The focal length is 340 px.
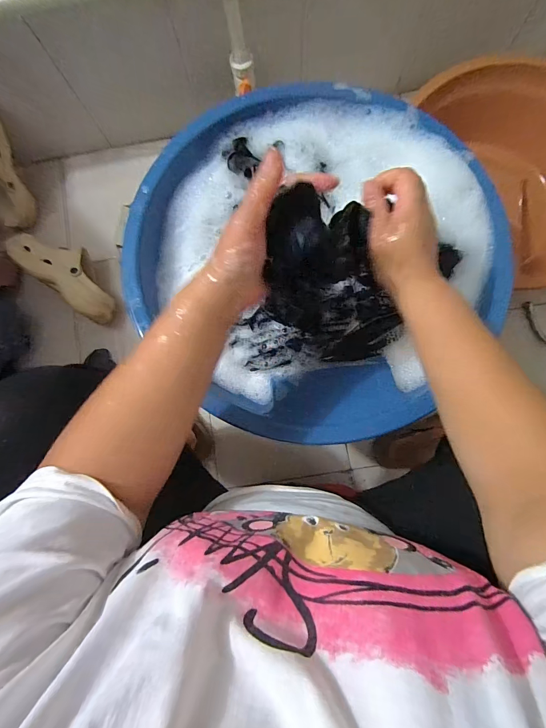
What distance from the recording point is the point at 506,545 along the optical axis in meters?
0.255

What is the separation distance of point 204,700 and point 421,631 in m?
0.114

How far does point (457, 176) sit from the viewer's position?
1.447 feet

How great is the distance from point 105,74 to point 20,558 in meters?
0.980

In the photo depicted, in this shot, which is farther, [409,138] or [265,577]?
[409,138]

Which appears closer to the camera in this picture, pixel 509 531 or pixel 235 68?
pixel 509 531

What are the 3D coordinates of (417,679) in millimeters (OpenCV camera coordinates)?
(68, 148, 155)

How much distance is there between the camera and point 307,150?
1.635ft

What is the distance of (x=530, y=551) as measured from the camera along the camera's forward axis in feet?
0.788

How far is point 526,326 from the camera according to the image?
2.562ft

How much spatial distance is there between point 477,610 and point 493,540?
9.5cm

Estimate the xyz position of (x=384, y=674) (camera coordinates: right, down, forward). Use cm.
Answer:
(5.5, 15.2, 16.1)

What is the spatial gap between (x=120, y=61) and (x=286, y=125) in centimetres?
55.2

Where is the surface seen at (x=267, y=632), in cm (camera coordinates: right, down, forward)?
(-0.3, 14.8, 18.1)

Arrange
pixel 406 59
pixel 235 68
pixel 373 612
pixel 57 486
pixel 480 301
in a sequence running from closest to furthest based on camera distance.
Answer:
pixel 373 612, pixel 57 486, pixel 480 301, pixel 235 68, pixel 406 59

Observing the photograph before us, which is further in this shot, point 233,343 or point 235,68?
point 235,68

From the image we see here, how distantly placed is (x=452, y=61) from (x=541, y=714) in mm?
1151

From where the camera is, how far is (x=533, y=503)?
0.246 meters

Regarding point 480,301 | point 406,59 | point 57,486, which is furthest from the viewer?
point 406,59

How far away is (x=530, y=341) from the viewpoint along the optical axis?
77.9 cm

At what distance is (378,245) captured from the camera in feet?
1.023

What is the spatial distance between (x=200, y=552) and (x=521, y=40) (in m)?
1.205

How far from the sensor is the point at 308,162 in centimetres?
49.5
